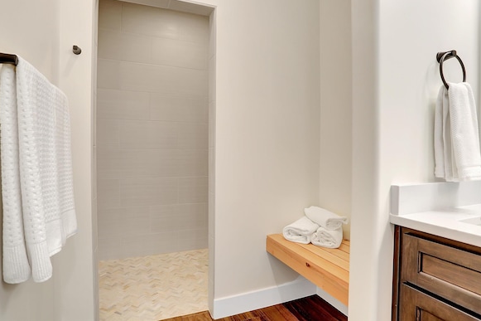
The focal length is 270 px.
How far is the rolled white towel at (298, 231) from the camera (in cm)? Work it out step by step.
Endpoints: (283, 227), (310, 242)
True size ≈ 20.9 cm
Apparent size = √((310 - 283)² + (242 - 227)²) = 31 px
Depth = focal length × true size / apparent size = 270 × 20.9 / 31 = 182.0 cm
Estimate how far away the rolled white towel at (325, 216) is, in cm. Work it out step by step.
Endpoints: (304, 210), (342, 225)
True size ≈ 27.9 cm
Apparent size = √((342 - 304)² + (225 - 210)²) = 41 px
Depth = focal length × true size / apparent size = 270 × 27.9 / 41 = 183.7 cm
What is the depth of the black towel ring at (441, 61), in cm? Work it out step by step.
Endpoints: (439, 51), (448, 89)
True size ≈ 16.4 cm
Apparent size = √((448 - 439)² + (89 - 51)²) = 39 px
Depth = focal length × true size / apparent size = 270 × 16.4 / 39 = 113.5 cm
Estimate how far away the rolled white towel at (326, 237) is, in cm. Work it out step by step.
Endpoints: (311, 237), (342, 239)
True size ≈ 20.7 cm
Apparent size = √((342 - 311)² + (239 - 237)²) = 31 px
Depth = focal length × true size / apparent size = 270 × 20.7 / 31 = 180.3 cm
